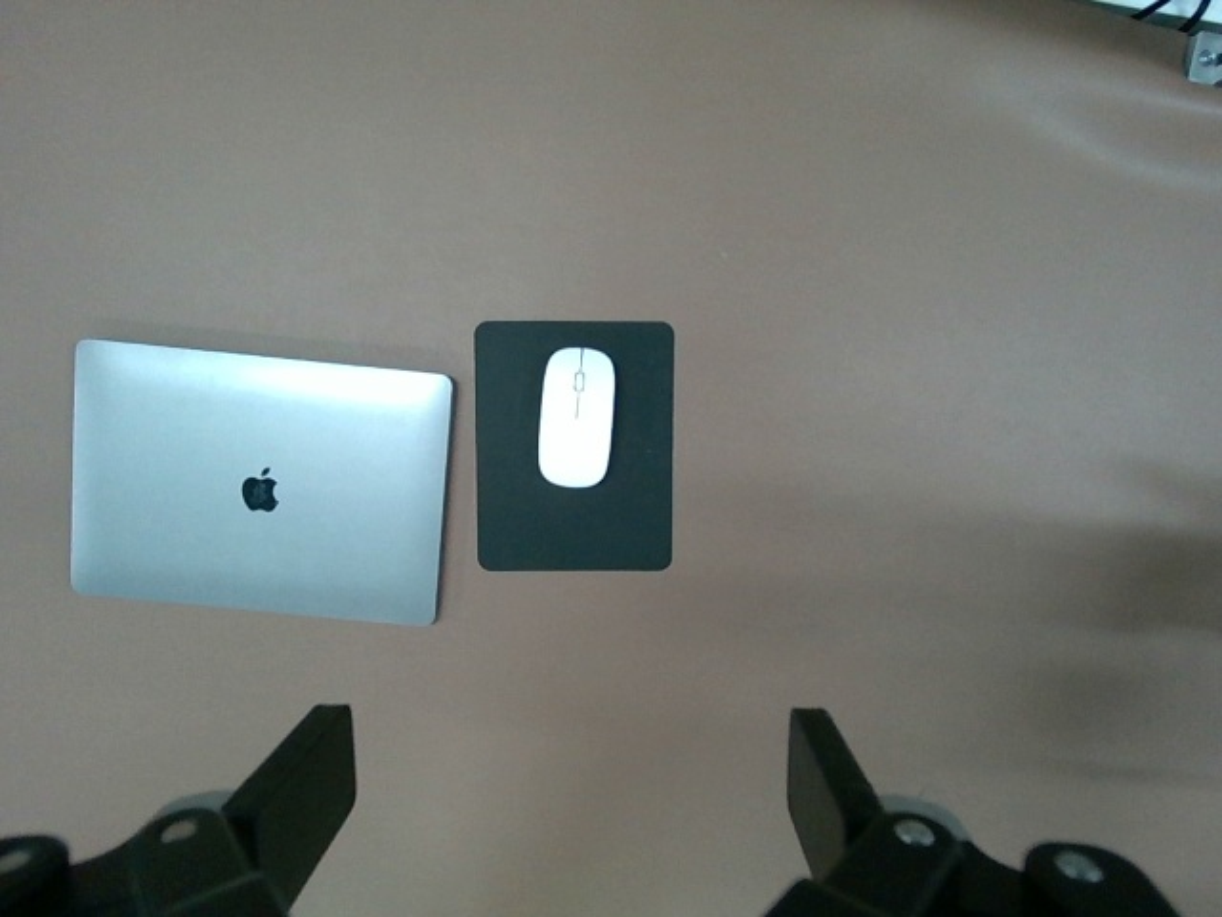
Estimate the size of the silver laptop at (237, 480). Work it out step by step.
True size ≈ 30.7 cm
Edge pixels: (73, 465), (444, 501)
Size in the image = √((444 − 73)² + (501 − 465)²) = 373 px
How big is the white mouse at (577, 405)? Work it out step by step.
True size ≈ 11.2 cm
Edge pixels: (572, 485), (581, 348)
Size in the image = √((581 − 572)² + (485 − 348)²) = 137 px
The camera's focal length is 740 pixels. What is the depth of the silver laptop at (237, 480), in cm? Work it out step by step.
Distance = focal length × true size / size in the image = 740 × 30.7 / 373 = 60.9 cm
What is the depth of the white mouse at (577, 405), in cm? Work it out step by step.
Distance = focal length × true size / size in the image = 740 × 11.2 / 137 = 60.5 cm
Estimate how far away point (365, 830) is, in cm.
65.2
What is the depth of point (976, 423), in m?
0.634
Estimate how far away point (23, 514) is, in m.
0.614
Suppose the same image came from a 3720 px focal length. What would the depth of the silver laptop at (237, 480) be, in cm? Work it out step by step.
Distance = focal length × true size / size in the image = 3720 × 30.7 / 373 = 306.2 cm
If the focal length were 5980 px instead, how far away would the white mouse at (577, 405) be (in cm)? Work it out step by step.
Distance = focal length × true size / size in the image = 5980 × 11.2 / 137 = 488.9 cm
